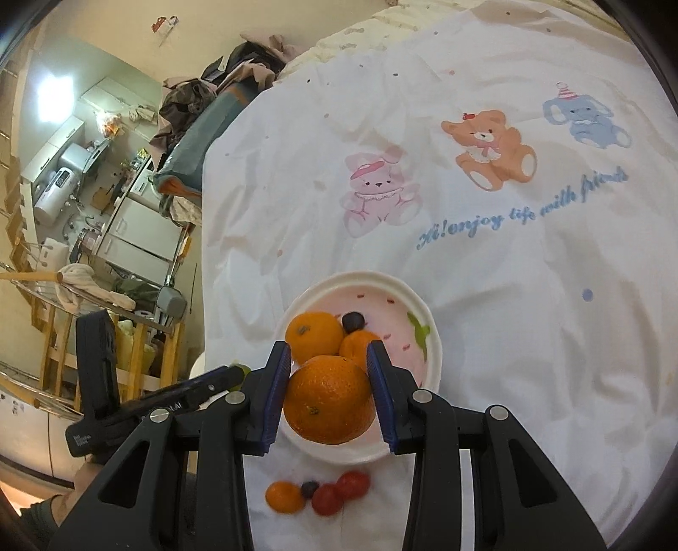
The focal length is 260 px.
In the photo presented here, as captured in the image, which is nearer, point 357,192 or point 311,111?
point 357,192

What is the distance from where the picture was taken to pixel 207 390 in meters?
0.185

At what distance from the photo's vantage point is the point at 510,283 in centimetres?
18.4

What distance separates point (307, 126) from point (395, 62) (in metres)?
0.257

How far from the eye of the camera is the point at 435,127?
28.2 centimetres

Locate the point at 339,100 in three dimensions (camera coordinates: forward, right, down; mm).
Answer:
(441, 23, -371)

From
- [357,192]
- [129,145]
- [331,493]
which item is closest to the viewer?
[331,493]

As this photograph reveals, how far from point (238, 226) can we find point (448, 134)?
373mm

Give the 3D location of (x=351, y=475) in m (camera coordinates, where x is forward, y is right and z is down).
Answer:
(0.196, 0.021, 0.181)

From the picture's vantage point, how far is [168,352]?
133.6cm

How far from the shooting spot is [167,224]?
7.609ft

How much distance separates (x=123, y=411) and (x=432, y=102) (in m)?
0.499

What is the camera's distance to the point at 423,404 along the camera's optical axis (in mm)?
71

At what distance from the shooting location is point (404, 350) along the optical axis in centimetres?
23.8

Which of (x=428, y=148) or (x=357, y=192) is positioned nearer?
(x=428, y=148)

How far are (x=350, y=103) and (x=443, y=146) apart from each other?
257 millimetres

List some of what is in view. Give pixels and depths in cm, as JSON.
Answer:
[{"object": "mandarin", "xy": [285, 497], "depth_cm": 20.4}, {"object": "orange", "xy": [329, 403], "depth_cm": 9.8}, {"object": "white cartoon-print cloth", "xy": [509, 297], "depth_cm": 18.2}, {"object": "dark grape", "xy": [309, 488], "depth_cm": 21.3}, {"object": "plate", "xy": [369, 278], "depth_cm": 27.0}]

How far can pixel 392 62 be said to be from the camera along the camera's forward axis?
1.347ft
